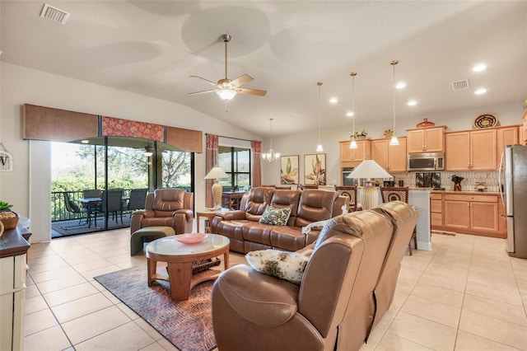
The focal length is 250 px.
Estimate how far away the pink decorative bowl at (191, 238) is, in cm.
297.3
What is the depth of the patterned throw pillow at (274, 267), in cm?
150.8
